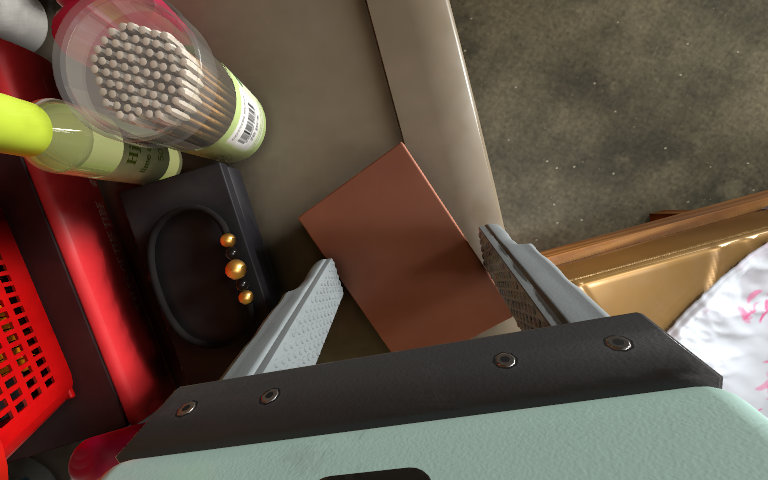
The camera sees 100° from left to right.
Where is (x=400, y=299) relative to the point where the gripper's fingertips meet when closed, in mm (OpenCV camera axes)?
(-4, 22, 2)

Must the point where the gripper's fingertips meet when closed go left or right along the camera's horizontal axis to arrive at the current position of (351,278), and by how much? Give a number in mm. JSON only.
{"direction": "left", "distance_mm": 32}

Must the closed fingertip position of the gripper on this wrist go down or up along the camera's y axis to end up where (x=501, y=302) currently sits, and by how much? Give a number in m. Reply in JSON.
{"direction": "down", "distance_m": 0.022}

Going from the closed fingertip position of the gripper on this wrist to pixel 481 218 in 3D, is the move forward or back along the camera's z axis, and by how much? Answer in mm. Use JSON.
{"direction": "forward", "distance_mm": 28}

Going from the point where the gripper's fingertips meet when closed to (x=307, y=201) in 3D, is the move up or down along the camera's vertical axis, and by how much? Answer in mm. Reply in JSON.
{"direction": "up", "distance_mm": 38}

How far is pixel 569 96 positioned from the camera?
3.855 ft

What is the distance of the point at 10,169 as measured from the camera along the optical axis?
0.177 m

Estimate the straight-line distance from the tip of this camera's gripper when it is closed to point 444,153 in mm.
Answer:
77

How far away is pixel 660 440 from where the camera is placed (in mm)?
42

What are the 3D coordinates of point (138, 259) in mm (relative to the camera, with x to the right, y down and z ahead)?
(-166, 13, 218)

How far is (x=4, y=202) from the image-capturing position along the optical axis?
17.8 centimetres

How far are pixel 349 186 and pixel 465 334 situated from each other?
10.7 cm

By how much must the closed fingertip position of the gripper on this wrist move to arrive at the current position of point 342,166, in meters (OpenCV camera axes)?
(-0.041, -0.061, 0.028)

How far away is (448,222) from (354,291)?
0.068 metres

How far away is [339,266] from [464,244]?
0.238 feet

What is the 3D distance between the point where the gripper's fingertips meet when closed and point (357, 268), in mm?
29

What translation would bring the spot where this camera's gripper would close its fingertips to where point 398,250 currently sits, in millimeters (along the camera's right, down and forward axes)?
(-5, -7, -3)

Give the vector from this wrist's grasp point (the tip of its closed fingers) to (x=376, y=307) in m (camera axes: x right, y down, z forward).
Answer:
(-0.018, 0.027, 0.006)

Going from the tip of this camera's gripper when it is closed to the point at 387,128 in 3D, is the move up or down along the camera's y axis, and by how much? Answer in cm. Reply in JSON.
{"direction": "up", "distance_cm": 8.5}

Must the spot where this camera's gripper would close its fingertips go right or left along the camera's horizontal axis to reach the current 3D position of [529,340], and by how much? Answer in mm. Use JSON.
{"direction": "right", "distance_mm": 17}
